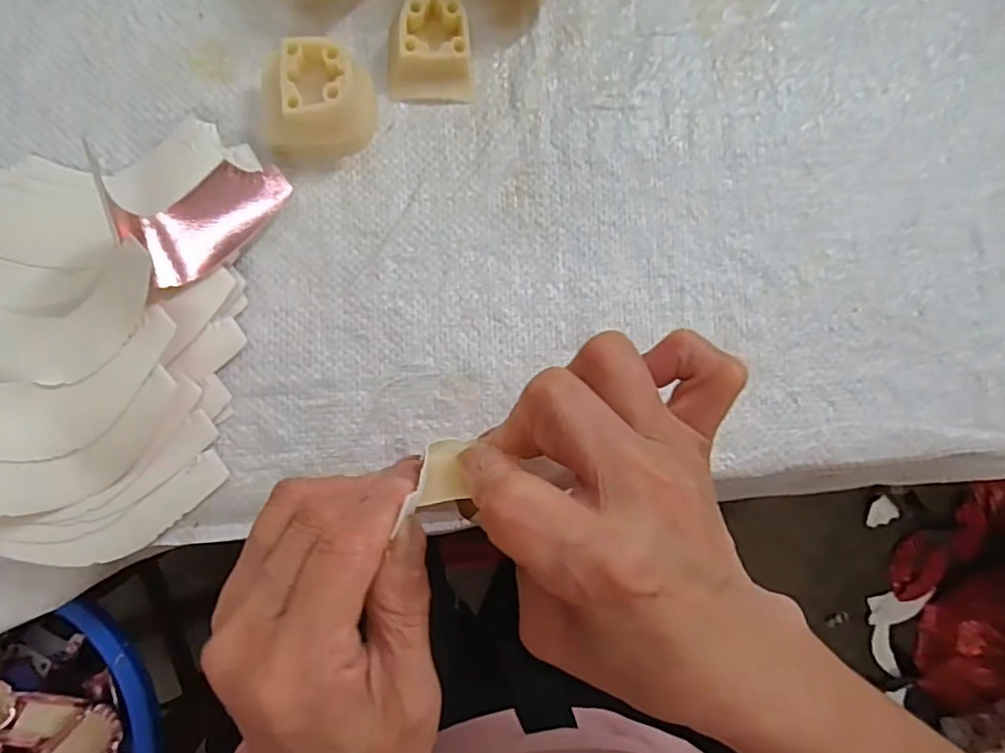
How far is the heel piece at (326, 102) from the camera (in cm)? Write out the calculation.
Opposite edges: (317, 37), (317, 167)
True span ~ 5.5 cm
Span in pixels = 167 - 37 = 130 px
Focal length ~ 610 px
Distance from the camera = focal length * true span / span in pixels = 610 * 5.5 / 130 = 25.8 cm
